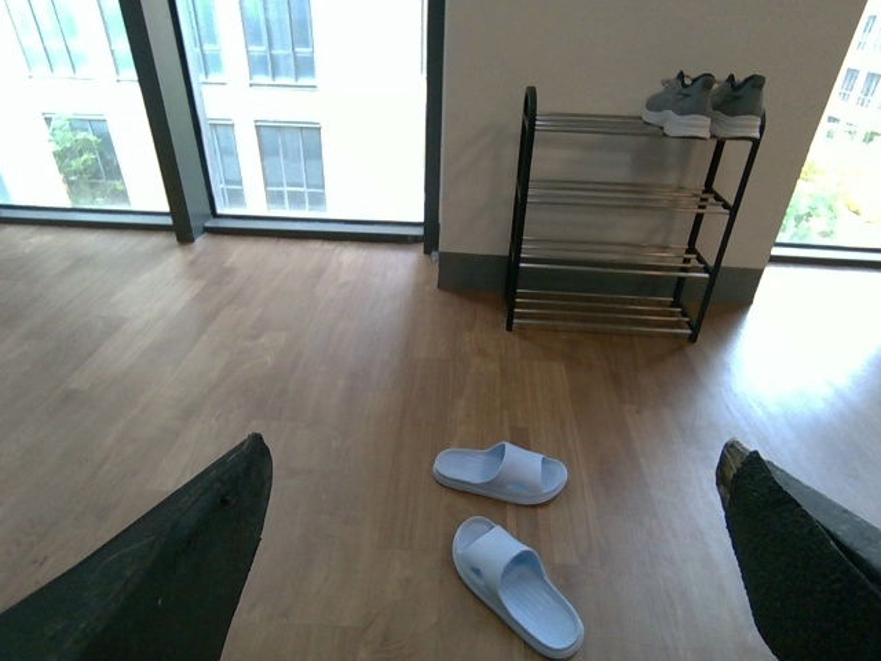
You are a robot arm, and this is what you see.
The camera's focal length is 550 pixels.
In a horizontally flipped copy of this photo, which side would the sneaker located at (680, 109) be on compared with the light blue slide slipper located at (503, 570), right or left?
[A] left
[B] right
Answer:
[A] left
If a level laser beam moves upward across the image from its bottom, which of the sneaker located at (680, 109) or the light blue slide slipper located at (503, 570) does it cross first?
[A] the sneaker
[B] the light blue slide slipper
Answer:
[B] the light blue slide slipper
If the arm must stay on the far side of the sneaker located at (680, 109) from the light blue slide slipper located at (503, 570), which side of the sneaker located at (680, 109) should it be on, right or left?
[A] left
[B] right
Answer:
[B] right
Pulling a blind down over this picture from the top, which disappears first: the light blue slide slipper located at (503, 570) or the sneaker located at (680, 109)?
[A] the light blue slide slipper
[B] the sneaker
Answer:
[B] the sneaker
